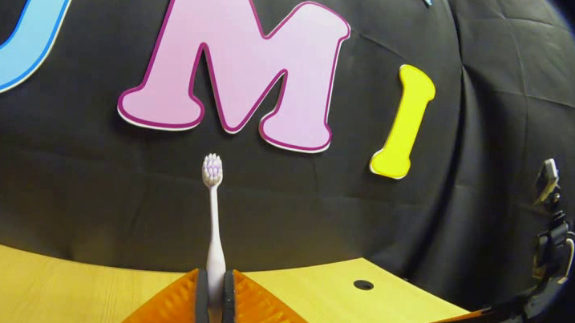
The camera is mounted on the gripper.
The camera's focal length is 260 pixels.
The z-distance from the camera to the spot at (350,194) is 55.2 centimetres.
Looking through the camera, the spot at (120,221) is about 32.7 centimetres away.
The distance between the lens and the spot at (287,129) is 42.0 centimetres.
